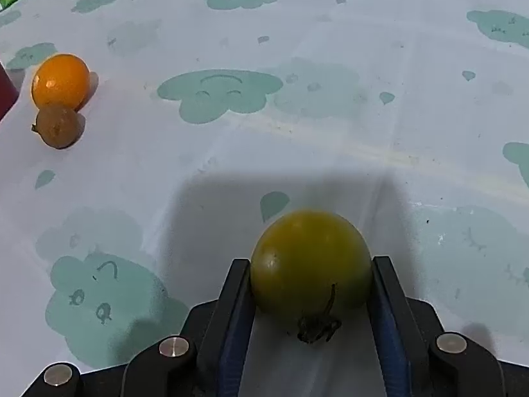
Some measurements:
Left/right direction to push the brown fruit seen at column 60, row 126 to the green tomato seen at column 310, row 260: right.
toward the brown fruit seen at column 60, row 126, the camera-relative depth direction for the green tomato seen at column 310, row 260: farther
In image terms, the vertical direction the brown fruit seen at column 60, row 126 must move to reach the green tomato seen at column 310, row 260 is down.
